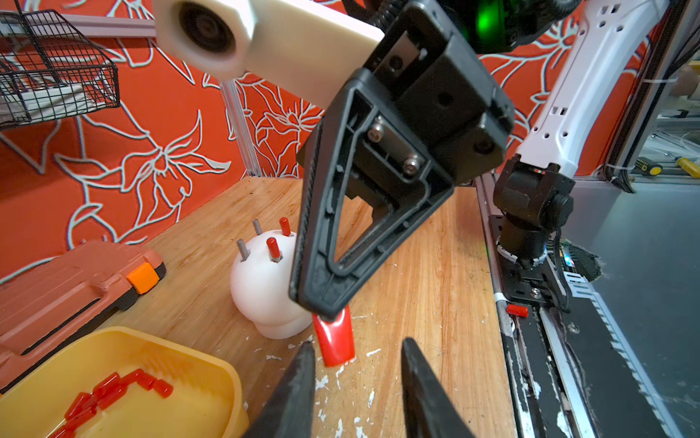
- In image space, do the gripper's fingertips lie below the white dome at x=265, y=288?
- yes
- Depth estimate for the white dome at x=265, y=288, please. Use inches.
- 10.9 inches
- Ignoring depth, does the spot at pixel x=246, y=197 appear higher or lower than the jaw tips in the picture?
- higher
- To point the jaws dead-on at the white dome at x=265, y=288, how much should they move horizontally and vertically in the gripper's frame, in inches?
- left: 3.9 inches, then down: 4.3 inches
